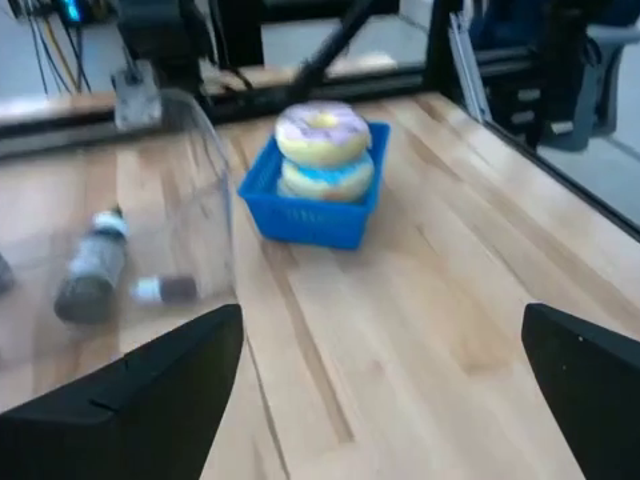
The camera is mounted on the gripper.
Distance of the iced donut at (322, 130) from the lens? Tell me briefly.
Depth: 365 mm.
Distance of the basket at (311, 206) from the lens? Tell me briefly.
Depth: 351 mm.
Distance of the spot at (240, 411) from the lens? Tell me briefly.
Depth: 276 mm.
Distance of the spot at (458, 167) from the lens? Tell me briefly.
Depth: 484 mm.
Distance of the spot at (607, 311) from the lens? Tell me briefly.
Depth: 326 mm.
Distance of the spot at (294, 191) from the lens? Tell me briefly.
Depth: 378 mm.
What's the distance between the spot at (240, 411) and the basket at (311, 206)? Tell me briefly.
About 162 mm.
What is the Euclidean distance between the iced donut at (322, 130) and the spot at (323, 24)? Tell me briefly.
Just about 636 mm.
